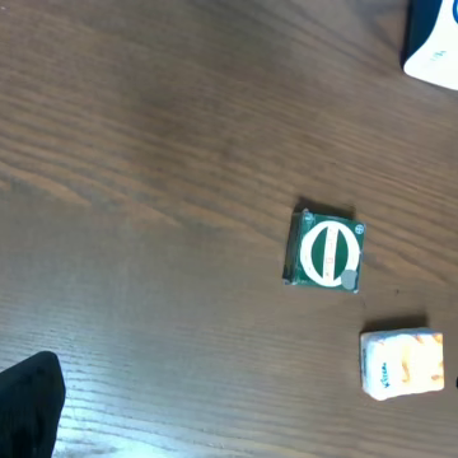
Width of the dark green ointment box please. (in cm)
6.6 centimetres
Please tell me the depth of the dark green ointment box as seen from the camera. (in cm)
36.0 centimetres
